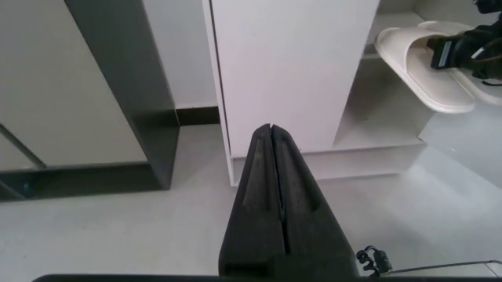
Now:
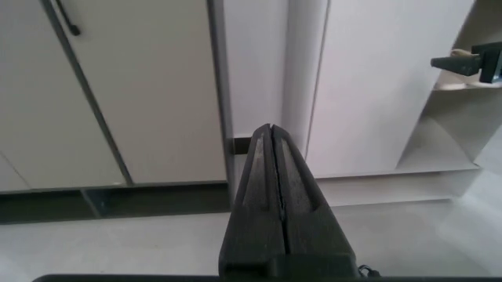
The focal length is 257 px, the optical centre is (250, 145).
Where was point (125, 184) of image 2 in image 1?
[35, 167]
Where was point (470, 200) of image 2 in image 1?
[416, 174]
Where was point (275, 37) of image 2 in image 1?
out of view
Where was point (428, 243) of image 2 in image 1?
[365, 220]
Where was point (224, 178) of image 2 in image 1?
[145, 159]
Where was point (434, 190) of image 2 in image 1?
[379, 165]
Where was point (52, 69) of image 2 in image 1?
out of view
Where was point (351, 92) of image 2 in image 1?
[261, 64]
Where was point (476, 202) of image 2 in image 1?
[422, 176]
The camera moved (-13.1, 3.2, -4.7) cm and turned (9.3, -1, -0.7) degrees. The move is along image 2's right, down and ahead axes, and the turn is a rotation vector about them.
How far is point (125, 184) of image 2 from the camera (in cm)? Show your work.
In image 1: (35, 167)
Lens distortion: small
With the camera's turn undone = (35, 167) rotated by (-9.3, 1, 0.7) degrees = (36, 207)
Disparity in x = 36 - 125 = -89 px
Pixels from centre = 36 - 250 = -214 px
Depth = (focal length * move right - pixels from centre * move ahead) / disparity = (257 * (-13.1) - (-214) * (-4.7)) / (-89) = (-3366.7 - 1005.8) / (-89) = -4372.5 / (-89) = 49.1 cm
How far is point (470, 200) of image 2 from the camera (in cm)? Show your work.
In image 1: (416, 174)
Lens distortion: small
With the camera's turn undone = (416, 174) rotated by (-9.3, 1, 0.7) degrees = (427, 220)
Disparity in x = 427 - 470 = -43 px
Pixels from centre = 427 - 250 = 177 px
Depth = (focal length * move right - pixels from centre * move ahead) / disparity = (257 * (-13.1) - 177 * (-4.7)) / (-43) = (-3366.7 - (-831.9)) / (-43) = -2534.8 / (-43) = 58.9 cm
